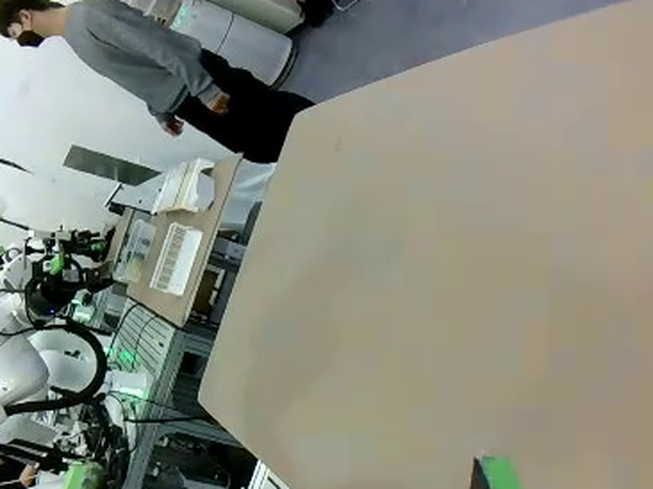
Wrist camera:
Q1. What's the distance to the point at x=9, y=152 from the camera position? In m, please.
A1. 3.7 metres

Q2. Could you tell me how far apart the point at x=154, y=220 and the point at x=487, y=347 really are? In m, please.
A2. 2.3 metres

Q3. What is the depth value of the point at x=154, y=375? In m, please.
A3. 2.1 metres

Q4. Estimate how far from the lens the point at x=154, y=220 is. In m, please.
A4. 2.7 metres

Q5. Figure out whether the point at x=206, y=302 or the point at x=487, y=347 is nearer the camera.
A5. the point at x=487, y=347

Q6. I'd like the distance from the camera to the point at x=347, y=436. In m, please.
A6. 0.7 metres

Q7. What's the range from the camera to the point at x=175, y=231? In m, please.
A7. 2.4 metres

